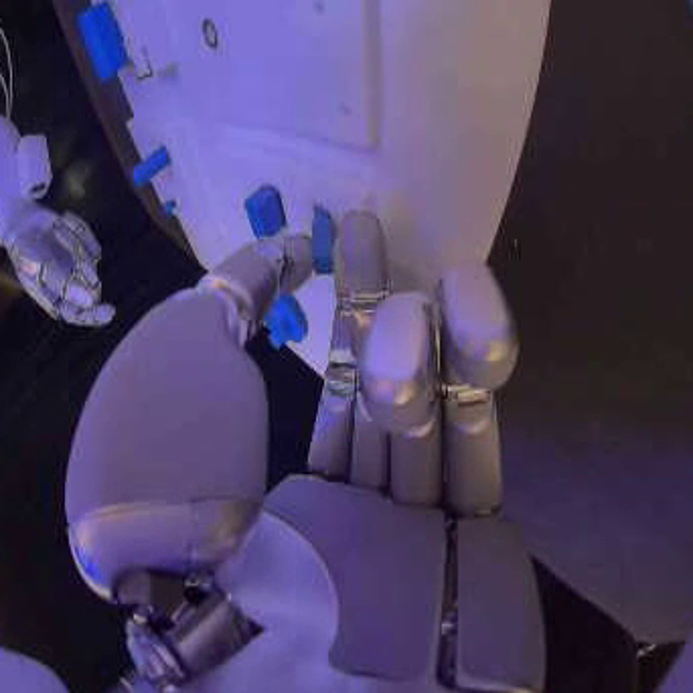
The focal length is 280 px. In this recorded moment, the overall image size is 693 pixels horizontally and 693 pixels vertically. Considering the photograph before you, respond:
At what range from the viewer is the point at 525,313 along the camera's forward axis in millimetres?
101

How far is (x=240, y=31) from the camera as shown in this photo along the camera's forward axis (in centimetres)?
7.8

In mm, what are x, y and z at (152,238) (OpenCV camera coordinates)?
(-790, -354, 896)

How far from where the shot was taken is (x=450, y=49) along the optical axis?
0.186 feet

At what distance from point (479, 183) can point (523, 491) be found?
19.0 cm

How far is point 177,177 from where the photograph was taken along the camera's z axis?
0.215m

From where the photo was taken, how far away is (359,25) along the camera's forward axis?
0.060 meters

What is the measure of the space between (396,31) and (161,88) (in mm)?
198

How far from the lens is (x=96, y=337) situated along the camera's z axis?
0.727m

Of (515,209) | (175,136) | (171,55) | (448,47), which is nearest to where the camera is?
(448,47)

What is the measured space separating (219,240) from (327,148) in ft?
0.642

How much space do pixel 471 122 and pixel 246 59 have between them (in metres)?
0.096

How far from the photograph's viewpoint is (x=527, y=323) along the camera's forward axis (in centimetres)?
10.3

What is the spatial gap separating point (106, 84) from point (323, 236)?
1.377 feet

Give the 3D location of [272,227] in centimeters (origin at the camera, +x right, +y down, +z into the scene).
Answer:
(-3.9, -5.2, 13.8)

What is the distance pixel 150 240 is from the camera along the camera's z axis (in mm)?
891

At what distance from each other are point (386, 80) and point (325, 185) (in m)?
0.051

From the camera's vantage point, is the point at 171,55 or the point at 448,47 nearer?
the point at 448,47

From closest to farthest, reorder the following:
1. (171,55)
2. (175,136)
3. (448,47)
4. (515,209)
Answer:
(448,47) < (515,209) < (171,55) < (175,136)

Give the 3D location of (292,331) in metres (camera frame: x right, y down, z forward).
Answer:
(-0.048, -0.011, 0.239)

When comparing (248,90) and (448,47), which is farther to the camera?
(248,90)

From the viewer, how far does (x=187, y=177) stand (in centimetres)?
20.2
